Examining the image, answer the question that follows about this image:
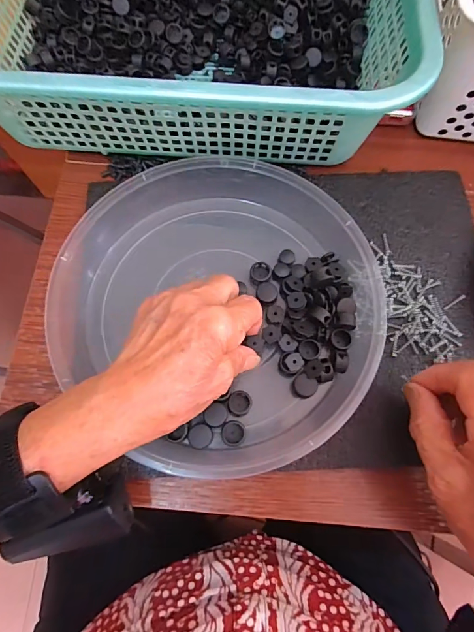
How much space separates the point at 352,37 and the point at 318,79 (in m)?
0.052

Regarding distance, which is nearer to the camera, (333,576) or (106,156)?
(333,576)

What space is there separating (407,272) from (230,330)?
0.181 meters

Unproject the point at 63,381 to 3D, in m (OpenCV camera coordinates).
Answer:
(-0.114, 0.043, 0.244)

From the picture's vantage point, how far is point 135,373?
0.659 feet

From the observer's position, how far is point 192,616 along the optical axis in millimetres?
270

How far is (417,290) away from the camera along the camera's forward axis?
0.303 m

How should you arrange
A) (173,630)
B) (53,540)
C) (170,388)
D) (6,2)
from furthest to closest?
1. (6,2)
2. (173,630)
3. (53,540)
4. (170,388)

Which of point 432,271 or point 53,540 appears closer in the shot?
point 53,540

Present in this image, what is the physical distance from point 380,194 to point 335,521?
27.0cm

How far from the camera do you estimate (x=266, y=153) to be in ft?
1.067

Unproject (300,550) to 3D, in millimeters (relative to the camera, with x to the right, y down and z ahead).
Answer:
(58, 212, 336)

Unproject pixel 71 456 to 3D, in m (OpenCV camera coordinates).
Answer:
(-0.082, 0.070, 0.184)

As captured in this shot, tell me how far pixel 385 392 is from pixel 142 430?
18.3 cm

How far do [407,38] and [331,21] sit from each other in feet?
0.317

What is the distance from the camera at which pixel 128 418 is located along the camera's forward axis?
0.192 m

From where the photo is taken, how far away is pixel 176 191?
32.4 cm

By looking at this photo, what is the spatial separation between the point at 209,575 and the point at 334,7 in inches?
19.97

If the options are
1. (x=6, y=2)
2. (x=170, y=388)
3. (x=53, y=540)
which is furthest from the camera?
(x=6, y=2)

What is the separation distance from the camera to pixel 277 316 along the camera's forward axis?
0.938ft

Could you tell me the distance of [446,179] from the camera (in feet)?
1.104

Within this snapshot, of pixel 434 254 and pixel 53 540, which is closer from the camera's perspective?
pixel 53 540

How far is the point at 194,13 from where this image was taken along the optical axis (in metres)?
0.378
